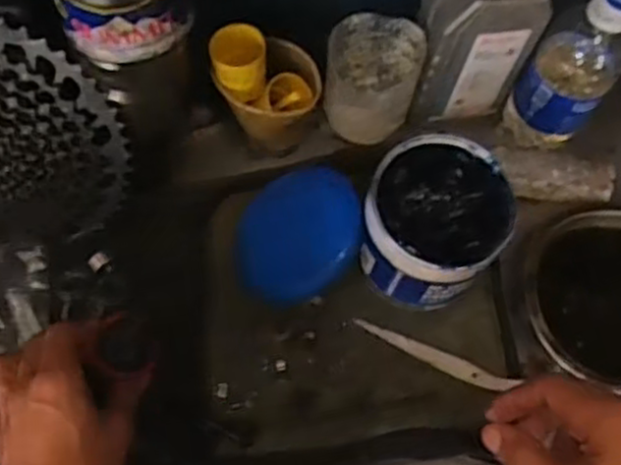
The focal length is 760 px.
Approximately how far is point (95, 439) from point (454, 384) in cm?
25.3

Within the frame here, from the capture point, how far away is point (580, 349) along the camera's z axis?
0.569 m

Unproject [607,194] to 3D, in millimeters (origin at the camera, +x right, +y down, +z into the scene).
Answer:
(235, -30, 604)

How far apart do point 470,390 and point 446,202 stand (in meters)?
0.139

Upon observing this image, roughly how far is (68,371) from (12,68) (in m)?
0.189

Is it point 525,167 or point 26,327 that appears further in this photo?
point 525,167

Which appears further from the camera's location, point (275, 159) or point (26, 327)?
point (275, 159)

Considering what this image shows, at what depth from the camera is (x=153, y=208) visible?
60.1 centimetres

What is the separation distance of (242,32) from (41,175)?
17.1cm

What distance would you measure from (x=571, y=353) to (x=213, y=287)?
0.271 metres

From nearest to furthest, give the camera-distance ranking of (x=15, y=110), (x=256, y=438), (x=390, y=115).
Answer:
(x=15, y=110)
(x=256, y=438)
(x=390, y=115)

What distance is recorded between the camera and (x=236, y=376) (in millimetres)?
543

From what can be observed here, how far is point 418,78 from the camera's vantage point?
585 millimetres

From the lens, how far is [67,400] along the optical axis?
0.449 m

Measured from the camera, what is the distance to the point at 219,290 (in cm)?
57.4

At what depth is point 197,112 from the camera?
2.091 feet

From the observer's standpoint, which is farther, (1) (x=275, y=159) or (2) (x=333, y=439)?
(1) (x=275, y=159)

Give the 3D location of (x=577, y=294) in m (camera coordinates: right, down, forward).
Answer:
(0.205, 0.048, 0.586)

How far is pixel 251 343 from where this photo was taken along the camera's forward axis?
55.3 centimetres

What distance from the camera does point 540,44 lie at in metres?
0.580

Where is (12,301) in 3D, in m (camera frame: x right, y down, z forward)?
(-0.212, 0.049, 0.534)

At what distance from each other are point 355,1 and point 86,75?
0.216 metres

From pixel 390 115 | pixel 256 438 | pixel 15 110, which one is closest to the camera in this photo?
pixel 15 110
